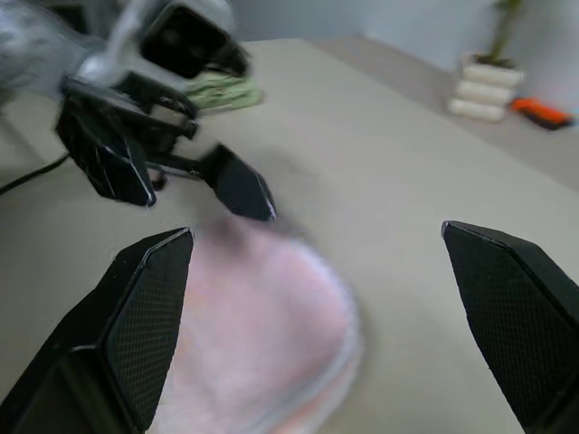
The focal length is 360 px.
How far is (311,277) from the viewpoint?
0.285 metres

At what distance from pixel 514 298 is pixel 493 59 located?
2.029 feet

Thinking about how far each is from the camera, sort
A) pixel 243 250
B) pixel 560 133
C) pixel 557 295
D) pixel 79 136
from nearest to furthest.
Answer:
pixel 557 295, pixel 79 136, pixel 243 250, pixel 560 133

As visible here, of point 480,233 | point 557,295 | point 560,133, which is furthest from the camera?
point 560,133

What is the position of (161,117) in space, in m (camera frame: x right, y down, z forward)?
(-0.068, -0.054, 0.196)

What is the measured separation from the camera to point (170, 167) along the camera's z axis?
21.8 cm

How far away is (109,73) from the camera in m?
0.197

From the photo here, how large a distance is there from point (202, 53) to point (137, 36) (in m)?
0.035

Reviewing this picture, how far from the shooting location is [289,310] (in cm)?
25.9

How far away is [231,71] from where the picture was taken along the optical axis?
23.0 cm

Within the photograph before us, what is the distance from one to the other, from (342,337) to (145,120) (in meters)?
0.188

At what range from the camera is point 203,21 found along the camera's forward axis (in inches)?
7.39

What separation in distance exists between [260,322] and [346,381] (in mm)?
68

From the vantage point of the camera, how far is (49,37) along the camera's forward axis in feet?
0.767

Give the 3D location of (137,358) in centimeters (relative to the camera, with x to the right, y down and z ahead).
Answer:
(-2.7, 2.6, 6.4)

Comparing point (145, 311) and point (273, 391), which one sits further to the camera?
point (273, 391)

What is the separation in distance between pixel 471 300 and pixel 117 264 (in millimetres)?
82

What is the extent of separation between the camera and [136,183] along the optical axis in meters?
0.138

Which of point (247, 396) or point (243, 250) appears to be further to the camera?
point (243, 250)

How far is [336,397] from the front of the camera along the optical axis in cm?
21.5

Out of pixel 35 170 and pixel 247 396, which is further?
pixel 35 170

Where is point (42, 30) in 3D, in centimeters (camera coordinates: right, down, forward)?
(-16.0, -12.2, 23.3)

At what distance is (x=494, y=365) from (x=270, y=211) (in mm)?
143
